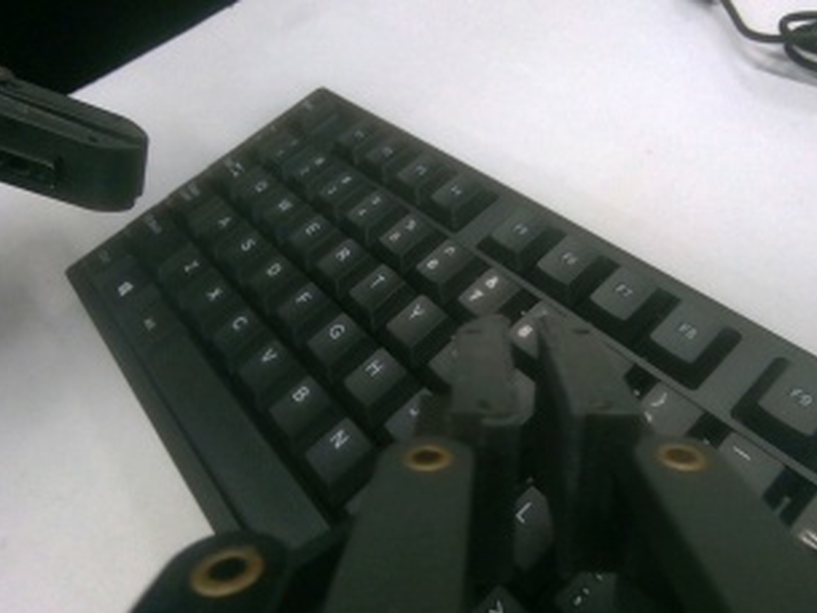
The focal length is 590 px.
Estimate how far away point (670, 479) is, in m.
0.065
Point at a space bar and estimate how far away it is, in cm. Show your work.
Pixel: (267, 498)
Edge pixels: (205, 466), (256, 427)
Apparent size = √((256 - 205)² + (466 - 427)²) = 64 px
Actual size ≈ 1.7 cm
Distance from the camera = focal length · actual size / apparent size = 590 · 1.7 / 64 = 15.7 cm
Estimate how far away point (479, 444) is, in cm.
7.4
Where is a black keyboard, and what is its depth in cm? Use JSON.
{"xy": [283, 291], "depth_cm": 18.2}
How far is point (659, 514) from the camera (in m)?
0.061
